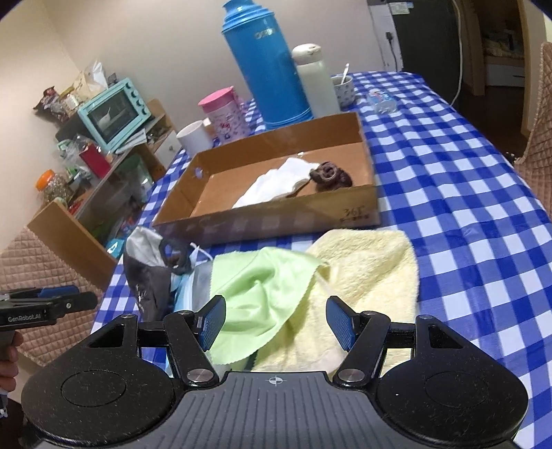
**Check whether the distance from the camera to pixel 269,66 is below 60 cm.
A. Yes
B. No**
A

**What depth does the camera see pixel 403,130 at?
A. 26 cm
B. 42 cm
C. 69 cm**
B

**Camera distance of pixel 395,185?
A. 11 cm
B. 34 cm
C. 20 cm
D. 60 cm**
B

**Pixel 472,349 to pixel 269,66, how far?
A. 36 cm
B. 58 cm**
B

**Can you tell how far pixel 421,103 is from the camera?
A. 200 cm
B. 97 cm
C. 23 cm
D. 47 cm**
D

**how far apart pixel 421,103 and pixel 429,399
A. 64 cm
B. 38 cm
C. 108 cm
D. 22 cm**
A

